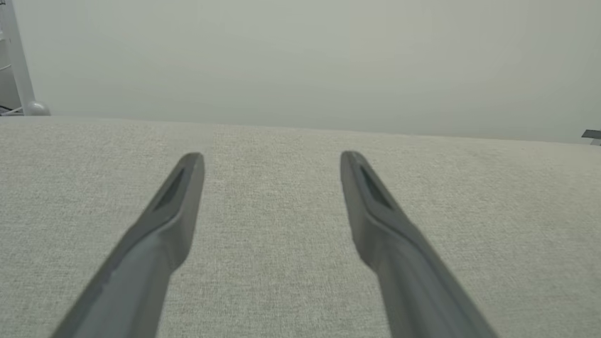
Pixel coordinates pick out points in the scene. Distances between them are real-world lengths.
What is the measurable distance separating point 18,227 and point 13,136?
15.3 centimetres

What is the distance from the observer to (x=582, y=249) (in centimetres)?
33.4

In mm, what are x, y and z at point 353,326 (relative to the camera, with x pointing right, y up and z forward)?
(33, -99, 231)

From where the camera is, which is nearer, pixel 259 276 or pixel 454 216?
pixel 259 276

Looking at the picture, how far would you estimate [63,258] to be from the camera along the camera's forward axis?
0.736 ft

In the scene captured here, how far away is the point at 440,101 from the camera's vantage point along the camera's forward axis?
707 millimetres

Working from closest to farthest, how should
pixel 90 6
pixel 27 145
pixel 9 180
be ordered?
pixel 9 180 → pixel 27 145 → pixel 90 6

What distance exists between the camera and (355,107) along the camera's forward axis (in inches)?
27.13

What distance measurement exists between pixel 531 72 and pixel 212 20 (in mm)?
608

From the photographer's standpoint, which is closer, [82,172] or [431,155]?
[82,172]

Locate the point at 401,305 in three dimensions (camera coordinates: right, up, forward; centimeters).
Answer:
(1.9, -2.6, 7.1)

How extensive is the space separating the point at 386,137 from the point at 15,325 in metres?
0.418

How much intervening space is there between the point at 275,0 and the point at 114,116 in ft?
1.243

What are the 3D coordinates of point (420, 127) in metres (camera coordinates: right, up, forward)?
(0.245, 0.088, 0.741)

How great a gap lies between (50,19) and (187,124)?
1.165 ft

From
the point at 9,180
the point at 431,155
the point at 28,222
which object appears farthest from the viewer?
the point at 431,155

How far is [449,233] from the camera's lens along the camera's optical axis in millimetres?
315

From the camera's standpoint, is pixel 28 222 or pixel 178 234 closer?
pixel 178 234

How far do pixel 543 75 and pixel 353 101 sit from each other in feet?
1.214

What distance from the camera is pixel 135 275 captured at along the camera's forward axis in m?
0.066

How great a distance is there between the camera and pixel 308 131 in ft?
1.459

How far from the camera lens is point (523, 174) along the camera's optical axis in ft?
1.425

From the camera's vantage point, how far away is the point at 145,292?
0.216ft
